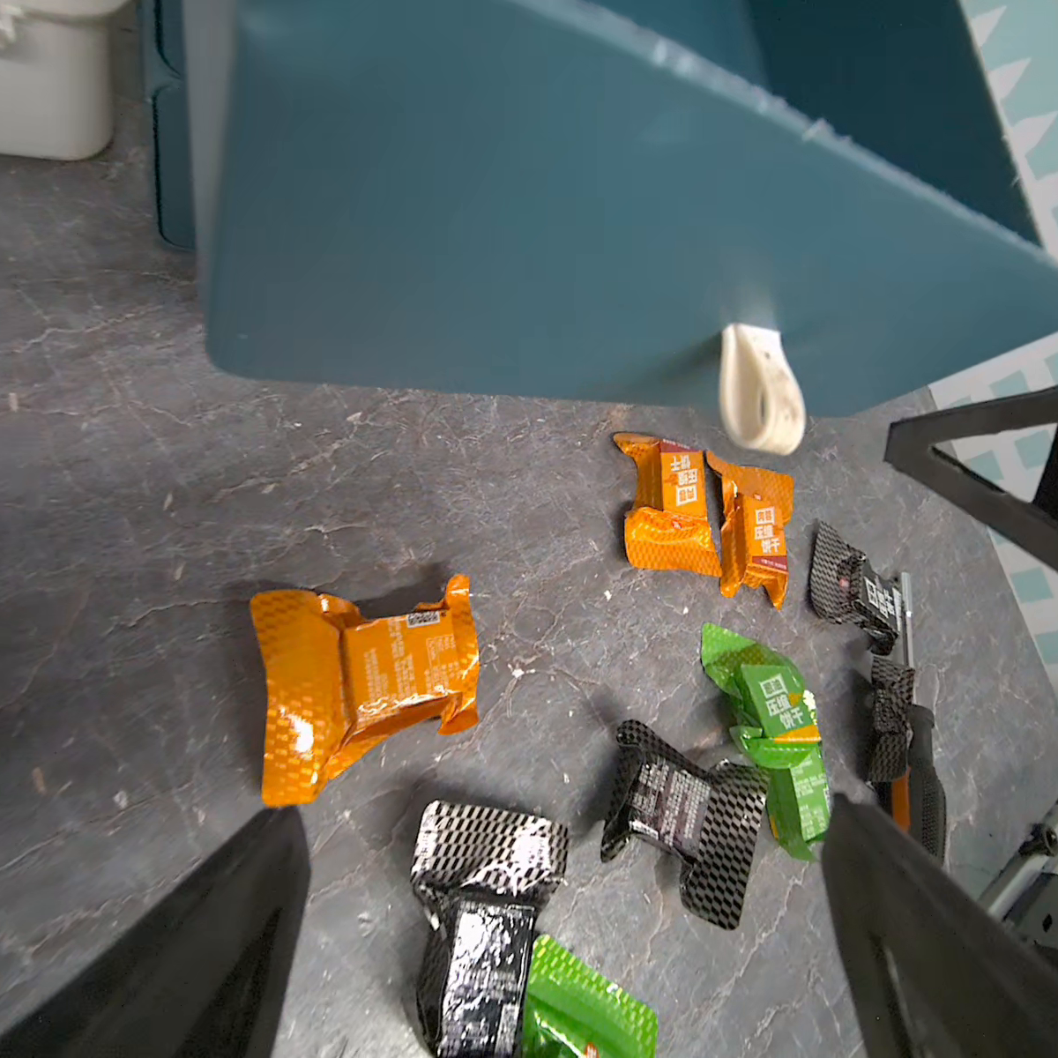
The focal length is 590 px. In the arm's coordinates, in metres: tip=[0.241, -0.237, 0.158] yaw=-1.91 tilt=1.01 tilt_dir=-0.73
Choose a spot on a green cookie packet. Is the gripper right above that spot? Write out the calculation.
Green cookie packet: at (756, 677)
Where the gripper would land: (339, 824)
Gap right in the image ≈ 0.198 m
Gap up in the image ≈ 0.061 m
Image right, in the arm's axes = (cos(yaw), sin(yaw)) = (cos(-1.91), sin(-1.91)) = (-0.333, -0.943)
Image up, in the arm's axes = (-sin(yaw), cos(yaw)) = (0.943, -0.333)
Move = gap right × image right + gap up × image up = 0.198 × (-0.333, -0.943) + 0.061 × (0.943, -0.333) = (-0.008, -0.207) m
New position = tip + move = (0.241, -0.237) + (-0.008, -0.207) = (0.233, -0.444) m
Length of the move = √((-0.008)² + (-0.207)²) = 0.207 m
Lined up (within 0.02 m)? 0.207 ≥ 0.02, so no
